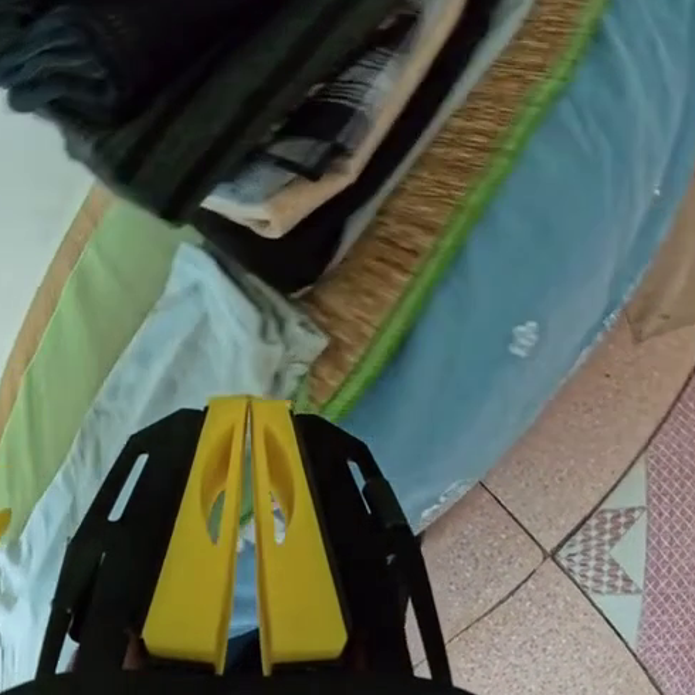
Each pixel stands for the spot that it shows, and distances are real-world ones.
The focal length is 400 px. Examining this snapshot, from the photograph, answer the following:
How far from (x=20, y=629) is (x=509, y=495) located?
35.96 inches

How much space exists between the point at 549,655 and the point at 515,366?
66.6 centimetres

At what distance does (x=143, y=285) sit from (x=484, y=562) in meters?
0.771

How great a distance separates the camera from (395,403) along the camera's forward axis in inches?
10.41

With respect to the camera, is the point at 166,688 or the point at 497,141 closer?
the point at 166,688

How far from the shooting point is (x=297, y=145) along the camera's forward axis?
208mm

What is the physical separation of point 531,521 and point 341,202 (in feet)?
2.273

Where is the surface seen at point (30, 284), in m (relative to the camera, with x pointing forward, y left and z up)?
(0.935, 0.913, 0.225)

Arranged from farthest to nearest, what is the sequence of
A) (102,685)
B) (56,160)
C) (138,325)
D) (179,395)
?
(56,160) > (138,325) > (179,395) > (102,685)

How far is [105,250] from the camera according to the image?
66.3cm

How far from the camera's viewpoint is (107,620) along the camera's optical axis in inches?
1.85

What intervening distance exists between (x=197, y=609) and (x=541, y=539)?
0.796m

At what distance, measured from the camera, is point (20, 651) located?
35.8 centimetres

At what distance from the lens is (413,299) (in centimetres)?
25.4

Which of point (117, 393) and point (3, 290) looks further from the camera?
point (3, 290)

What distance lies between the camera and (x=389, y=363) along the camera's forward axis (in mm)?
258

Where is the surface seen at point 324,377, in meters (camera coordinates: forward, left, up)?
(0.272, 0.016, -0.020)

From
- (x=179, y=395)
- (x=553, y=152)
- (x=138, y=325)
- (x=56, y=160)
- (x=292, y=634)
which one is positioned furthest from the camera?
(x=56, y=160)

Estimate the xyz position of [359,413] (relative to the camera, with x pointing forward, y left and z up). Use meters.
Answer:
(0.262, -0.008, -0.043)

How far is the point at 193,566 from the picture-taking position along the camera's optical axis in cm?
6.1

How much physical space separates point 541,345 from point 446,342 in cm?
9.5

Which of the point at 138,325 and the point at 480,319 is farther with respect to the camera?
the point at 138,325

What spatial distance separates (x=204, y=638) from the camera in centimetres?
5.0
